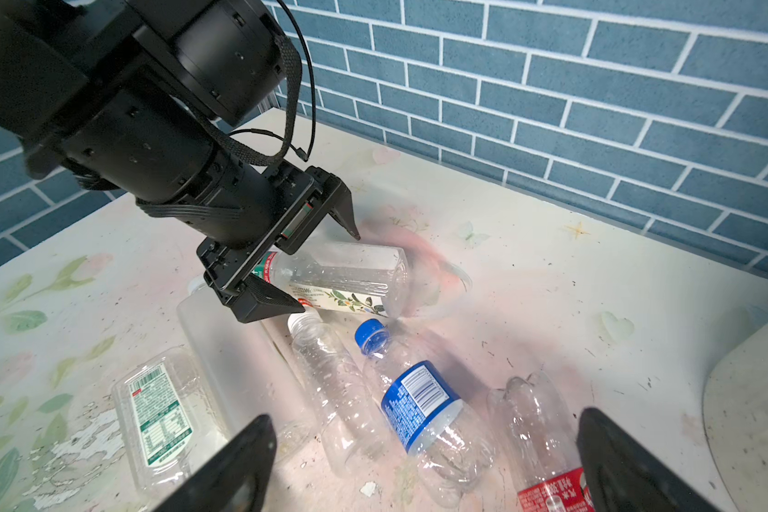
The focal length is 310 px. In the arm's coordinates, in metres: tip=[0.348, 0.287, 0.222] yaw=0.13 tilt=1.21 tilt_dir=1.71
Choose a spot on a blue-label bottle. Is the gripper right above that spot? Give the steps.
Blue-label bottle: pixel (418, 401)
Where the gripper would land: (428, 508)
Offset right in the image ≈ -0.006 m
Offset up in the image ≈ 0.058 m
Image right, in the arm's axes = (cos(yaw), sin(yaw)) = (cos(0.13), sin(0.13)) = (0.992, 0.130)
Image up, in the arm's axes = (-sin(yaw), cos(yaw)) = (-0.130, 0.992)
Move = offset right * image right + offset up * image up = -0.006 * (0.992, 0.130) + 0.058 * (-0.130, 0.992) = (-0.013, 0.057) m
Goal = tip + move = (0.348, 0.287) + (-0.013, 0.057) = (0.335, 0.344) m
Length of the move = sqrt((-0.013)^2 + 0.057^2) = 0.058 m
Lined up (within 0.02 m)? 0.058 >= 0.02, so no
